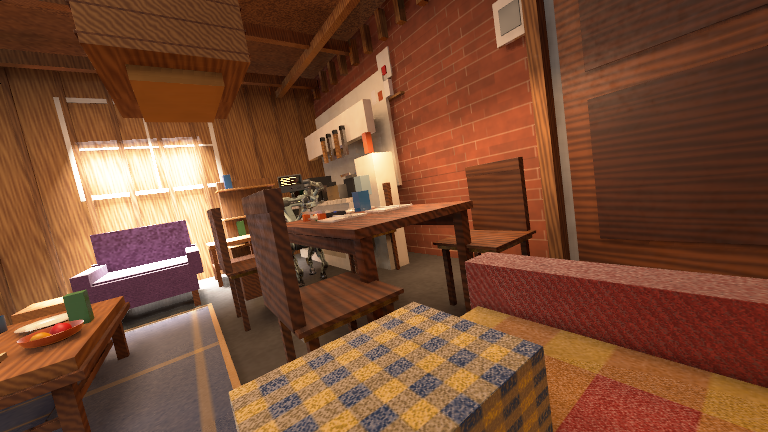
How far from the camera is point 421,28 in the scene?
122.01 inches

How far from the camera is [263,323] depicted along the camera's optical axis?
235.0cm

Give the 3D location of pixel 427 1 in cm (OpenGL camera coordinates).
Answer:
(45.4, 223.8, -295.0)

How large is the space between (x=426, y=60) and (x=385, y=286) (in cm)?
277.3

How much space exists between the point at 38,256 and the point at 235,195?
7.525 feet

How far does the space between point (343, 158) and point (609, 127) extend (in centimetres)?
367.9

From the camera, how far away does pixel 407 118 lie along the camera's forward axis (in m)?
3.535

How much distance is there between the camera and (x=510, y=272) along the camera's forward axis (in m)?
0.826

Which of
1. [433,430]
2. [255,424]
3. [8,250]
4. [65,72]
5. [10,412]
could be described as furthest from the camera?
[65,72]

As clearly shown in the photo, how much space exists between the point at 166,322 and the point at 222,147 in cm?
294.4

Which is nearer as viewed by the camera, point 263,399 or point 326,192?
point 263,399

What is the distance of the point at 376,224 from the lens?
4.605 feet

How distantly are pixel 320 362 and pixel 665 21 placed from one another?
2355 mm

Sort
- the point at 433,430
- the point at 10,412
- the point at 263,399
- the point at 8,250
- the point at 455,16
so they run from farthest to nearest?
the point at 8,250
the point at 455,16
the point at 10,412
the point at 263,399
the point at 433,430

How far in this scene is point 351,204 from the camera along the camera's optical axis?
325.5 cm

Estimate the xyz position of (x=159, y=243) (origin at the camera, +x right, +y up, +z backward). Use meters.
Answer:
(-2.808, -0.344, -3.536)

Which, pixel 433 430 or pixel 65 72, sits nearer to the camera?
pixel 433 430

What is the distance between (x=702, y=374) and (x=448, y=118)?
2846 millimetres

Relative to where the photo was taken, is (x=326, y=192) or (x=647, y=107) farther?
(x=326, y=192)

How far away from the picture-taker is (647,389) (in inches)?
20.27

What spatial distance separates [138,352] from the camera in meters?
2.132

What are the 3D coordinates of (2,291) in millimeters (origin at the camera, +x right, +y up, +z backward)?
(-4426, -876, -3280)

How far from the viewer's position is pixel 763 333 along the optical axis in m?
0.471
